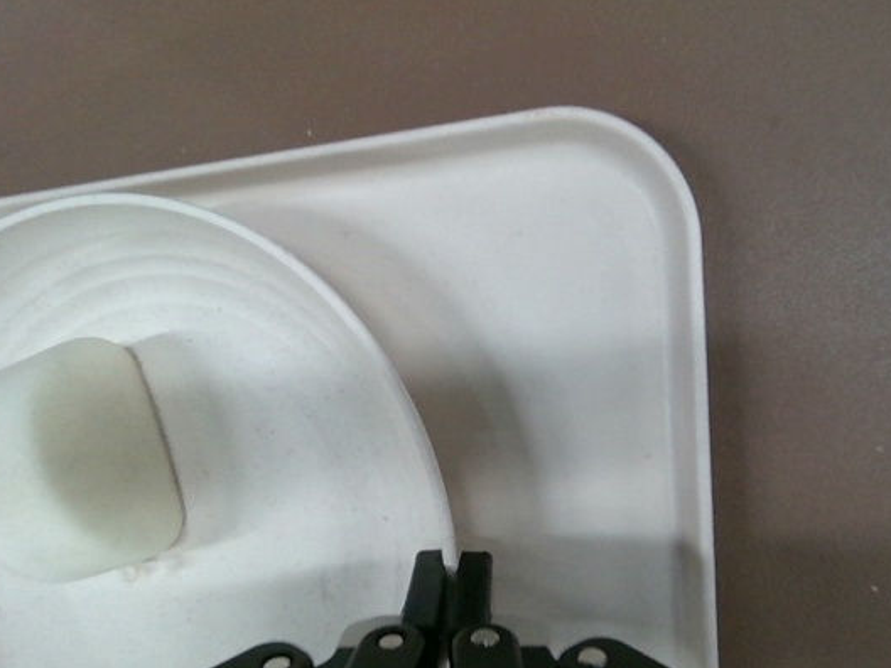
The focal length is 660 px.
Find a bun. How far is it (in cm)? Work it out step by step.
Location: (66, 457)
Endpoints: (24, 360), (92, 576)
Apparent size = sqrt((92 - 24)^2 + (576 - 360)^2) = 226 px
Physical size ≈ 5.9 cm
Distance from the camera = focal length * physical size / apparent size = 660 * 5.9 / 226 = 17.2 cm
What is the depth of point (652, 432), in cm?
15.9
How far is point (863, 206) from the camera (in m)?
0.147
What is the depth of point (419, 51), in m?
0.181
